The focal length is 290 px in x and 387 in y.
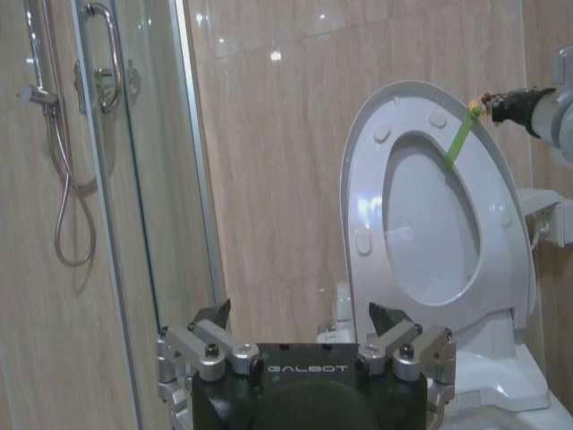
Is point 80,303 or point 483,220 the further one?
point 80,303

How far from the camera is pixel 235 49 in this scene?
99.5cm

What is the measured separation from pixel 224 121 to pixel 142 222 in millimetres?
425

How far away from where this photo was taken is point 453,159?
0.659 meters

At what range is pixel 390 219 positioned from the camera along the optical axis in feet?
2.332

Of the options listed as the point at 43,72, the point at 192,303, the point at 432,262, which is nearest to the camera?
the point at 432,262

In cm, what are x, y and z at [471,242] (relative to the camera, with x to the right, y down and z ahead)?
(42.7, 4.2, 66.0)

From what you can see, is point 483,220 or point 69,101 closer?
point 483,220

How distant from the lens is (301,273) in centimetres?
102.3

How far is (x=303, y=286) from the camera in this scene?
1023 mm

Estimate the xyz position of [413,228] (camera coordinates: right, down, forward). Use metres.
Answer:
(0.311, 0.020, 0.706)

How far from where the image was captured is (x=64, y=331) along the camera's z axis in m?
1.088

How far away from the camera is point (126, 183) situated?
2.245ft

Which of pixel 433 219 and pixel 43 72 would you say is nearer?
pixel 433 219

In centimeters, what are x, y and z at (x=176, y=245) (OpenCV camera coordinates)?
(-32.5, 6.2, 85.8)

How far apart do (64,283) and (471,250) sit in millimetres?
1337

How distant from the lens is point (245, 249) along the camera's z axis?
3.406 ft

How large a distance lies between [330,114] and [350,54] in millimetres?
161

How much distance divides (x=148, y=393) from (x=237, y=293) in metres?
0.442

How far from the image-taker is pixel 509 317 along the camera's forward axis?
2.098 feet

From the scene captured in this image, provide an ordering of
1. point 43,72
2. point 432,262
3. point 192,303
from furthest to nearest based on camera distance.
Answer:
1. point 43,72
2. point 192,303
3. point 432,262

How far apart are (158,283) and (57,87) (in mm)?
768

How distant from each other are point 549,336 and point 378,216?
794 millimetres
